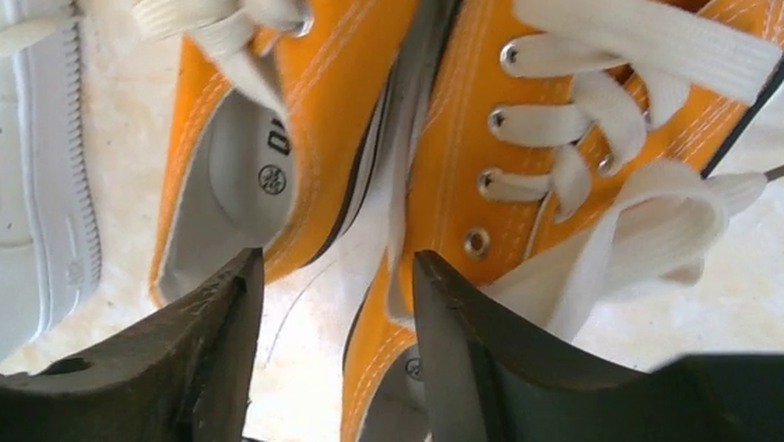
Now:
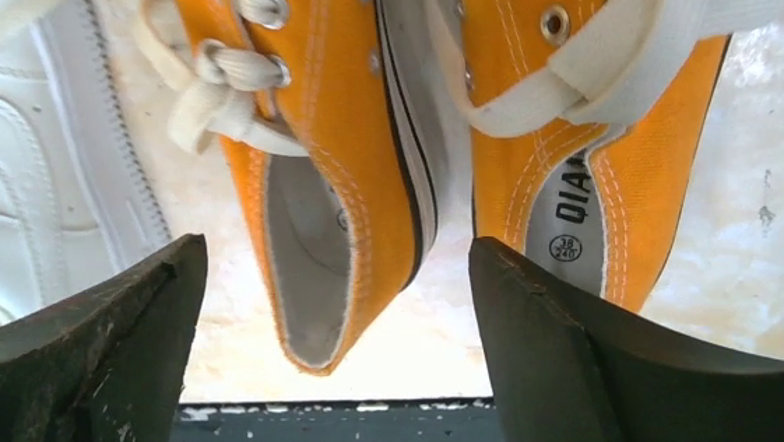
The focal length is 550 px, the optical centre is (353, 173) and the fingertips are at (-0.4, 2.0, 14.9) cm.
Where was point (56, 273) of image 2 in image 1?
out of view
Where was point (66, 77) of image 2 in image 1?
[36, 101]
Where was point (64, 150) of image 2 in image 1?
[17, 171]
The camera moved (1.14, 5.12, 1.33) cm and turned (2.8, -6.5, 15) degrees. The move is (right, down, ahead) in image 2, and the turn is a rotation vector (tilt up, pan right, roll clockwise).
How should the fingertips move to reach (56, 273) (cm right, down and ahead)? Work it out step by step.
In image 1: out of view, so can't triangulate
Depth by eye ≈ 21.7 cm
Right of the camera ≈ -11.9 cm
Down from the camera ≈ 4.0 cm
Offset = (right, down, depth) − fingertips = (-11.9, 4.0, 21.7) − (-0.4, 2.0, 14.9) = (-11.5, 2.0, 6.8) cm
Would the fingertips close on that exact spot? no
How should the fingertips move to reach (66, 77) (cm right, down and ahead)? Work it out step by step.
In image 1: (36, 101)
Lens distortion: small
Without the rotation = (36, 101) rotated by (-2.8, 6.5, -15) degrees = (110, 203)
Parallax in y = 203 − 77 = 126 px
Pixels from centre = 203 − 173 = 30 px
Depth = (focal length × move down − pixels from centre × move ahead) ÷ parallax = (550 × 5.12 − 30 × 1.33) ÷ 126 = (2816 − 39.9) ÷ 126 = 2776.1 ÷ 126 = 22.0 cm
Right of the camera ≈ -11.6 cm
Down from the camera ≈ -3.9 cm
Offset = (right, down, depth) − fingertips = (-11.6, -3.9, 22.0) − (-0.4, 2.0, 14.9) = (-11.2, -5.9, 7.1) cm
Would the fingertips close on that exact spot? no
